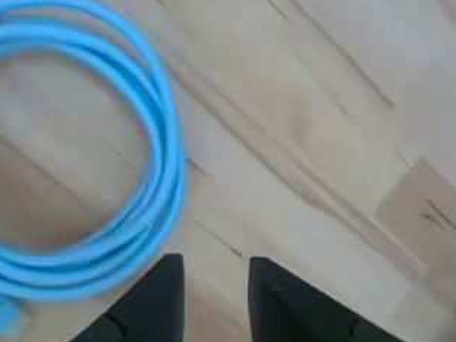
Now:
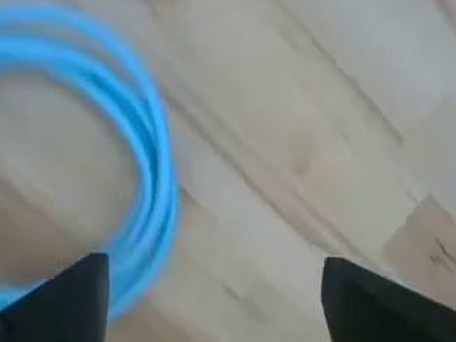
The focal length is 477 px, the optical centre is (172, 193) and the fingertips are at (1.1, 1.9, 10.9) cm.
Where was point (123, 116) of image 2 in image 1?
[134, 92]
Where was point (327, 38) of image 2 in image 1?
[320, 14]
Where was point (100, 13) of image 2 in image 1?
out of view
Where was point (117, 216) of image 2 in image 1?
[130, 185]
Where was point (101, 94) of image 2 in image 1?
[113, 72]
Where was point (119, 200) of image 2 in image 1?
[132, 170]
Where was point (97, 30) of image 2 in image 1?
[106, 12]
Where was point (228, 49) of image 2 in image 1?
[226, 26]
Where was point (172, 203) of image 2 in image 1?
[180, 170]
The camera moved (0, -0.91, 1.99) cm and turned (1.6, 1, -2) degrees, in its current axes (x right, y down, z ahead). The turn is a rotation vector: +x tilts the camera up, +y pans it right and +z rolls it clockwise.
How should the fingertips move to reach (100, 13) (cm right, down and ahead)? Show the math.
Same point in image 1: out of view, so can't triangulate
Depth ~ 20.8 cm
Right of the camera = (x - centre x) * depth / focal length = (100 - 172) * 20.8 / 477 = -3.1 cm
Down from the camera = (y - centre y) * depth / focal length = (13 - 193) * 20.8 / 477 = -7.8 cm
Offset = (right, down, depth) - fingertips = (-3.1, -7.8, 20.8) - (1.1, 1.9, 10.9) = (-4.2, -9.7, 9.9) cm
Between the fingers? no
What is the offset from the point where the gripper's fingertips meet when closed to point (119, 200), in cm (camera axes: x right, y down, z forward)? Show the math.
Same point in image 1: (132, 170)
Lens distortion: small
With the camera's turn undone = (132, 170) rotated by (-1.6, -1, 2) degrees = (124, 182)
Parallax in y = 182 - 200 = -18 px
Pixels from centre = 182 - 193 = -11 px
Depth = (focal length * move down - pixels from centre * move ahead) / parallax = (477 * (-0.91) - (-11) * 1.99) / (-18) = (-434.07 - (-21.89)) / (-18) = -412.18 / (-18) = 22.9 cm
Right of the camera = (x - centre x) * depth / focal length = (119 - 172) * 22.9 / 477 = -2.5 cm
Down from the camera = (y - centre y) * depth / focal length = (200 - 193) * 22.9 / 477 = 0.3 cm
Offset = (right, down, depth) - fingertips = (-2.5, 0.3, 22.9) - (1.1, 1.9, 10.9) = (-3.6, -1.6, 12.0) cm
Between the fingers? no
